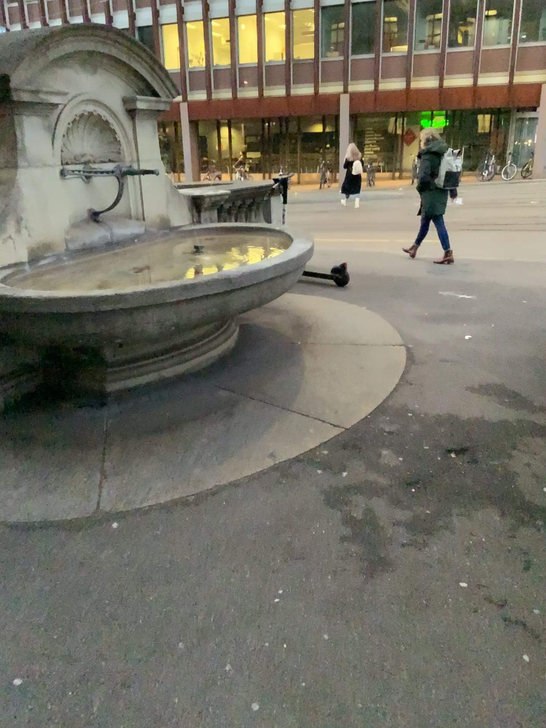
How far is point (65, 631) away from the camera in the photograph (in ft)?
6.36

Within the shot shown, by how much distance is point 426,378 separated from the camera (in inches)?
157

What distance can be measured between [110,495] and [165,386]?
1267mm

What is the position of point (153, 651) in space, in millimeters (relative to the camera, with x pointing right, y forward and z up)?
(-362, 1852, -903)

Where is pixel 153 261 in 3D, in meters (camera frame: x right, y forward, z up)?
(-0.85, 4.36, 0.68)

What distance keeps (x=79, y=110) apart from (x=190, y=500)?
2811 millimetres

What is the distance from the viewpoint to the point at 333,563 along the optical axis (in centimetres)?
223

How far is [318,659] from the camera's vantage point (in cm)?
181

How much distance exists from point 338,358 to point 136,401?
1.47 m

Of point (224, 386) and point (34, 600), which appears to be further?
point (224, 386)

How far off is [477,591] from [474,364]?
2.39 meters

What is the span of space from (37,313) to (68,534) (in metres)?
1.15

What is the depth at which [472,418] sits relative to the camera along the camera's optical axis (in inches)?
134

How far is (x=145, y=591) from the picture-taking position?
82.9 inches

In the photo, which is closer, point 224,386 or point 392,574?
point 392,574

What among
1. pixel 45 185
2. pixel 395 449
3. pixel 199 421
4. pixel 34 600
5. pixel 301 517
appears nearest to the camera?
pixel 34 600

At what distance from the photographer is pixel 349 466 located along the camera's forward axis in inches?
115

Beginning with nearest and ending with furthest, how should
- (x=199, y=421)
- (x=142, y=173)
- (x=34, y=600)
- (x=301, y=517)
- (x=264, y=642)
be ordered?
(x=264, y=642), (x=34, y=600), (x=301, y=517), (x=199, y=421), (x=142, y=173)

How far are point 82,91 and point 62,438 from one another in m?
2.32

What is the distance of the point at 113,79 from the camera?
4285 mm

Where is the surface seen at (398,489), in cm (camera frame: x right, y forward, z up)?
(56, 271, -60)

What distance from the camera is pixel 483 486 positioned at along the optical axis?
270 centimetres

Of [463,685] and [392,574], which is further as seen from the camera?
[392,574]
